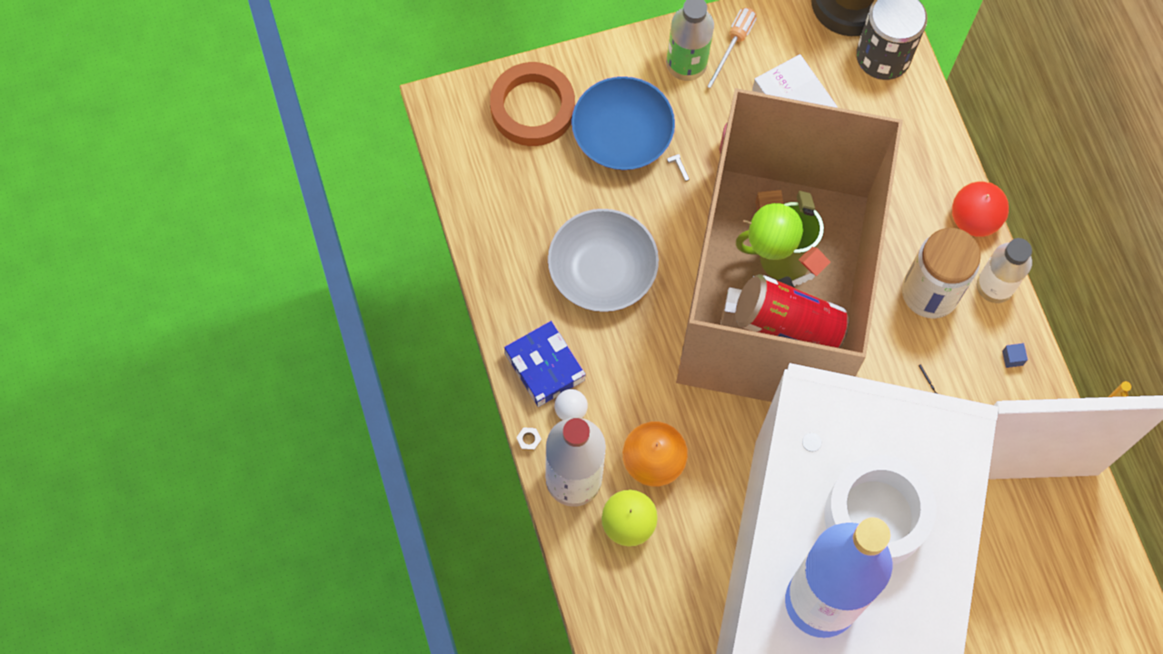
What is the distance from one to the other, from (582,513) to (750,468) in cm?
21.2

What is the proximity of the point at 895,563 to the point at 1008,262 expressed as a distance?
490 mm

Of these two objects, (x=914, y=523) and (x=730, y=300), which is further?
(x=730, y=300)

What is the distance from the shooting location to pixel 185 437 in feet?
9.132

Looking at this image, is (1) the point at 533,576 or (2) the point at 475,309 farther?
(1) the point at 533,576

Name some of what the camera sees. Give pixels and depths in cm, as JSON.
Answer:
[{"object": "can", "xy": [790, 313], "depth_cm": 203.5}]

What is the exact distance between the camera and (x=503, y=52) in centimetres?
302.7

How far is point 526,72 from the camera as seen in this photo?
7.476 feet

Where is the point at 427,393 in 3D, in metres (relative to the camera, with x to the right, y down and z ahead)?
(-0.248, 0.107, 2.815)

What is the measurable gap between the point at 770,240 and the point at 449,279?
0.935 meters

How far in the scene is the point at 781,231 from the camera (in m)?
2.055

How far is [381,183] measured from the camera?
2.938 meters

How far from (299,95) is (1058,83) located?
4.177ft

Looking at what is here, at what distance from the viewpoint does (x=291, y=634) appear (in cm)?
268.1

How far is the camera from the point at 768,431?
1.945m

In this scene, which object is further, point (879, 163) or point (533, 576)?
point (533, 576)

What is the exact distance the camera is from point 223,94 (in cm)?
298.9

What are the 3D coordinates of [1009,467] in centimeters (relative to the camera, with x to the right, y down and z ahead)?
(50.9, 16.7, 207.6)
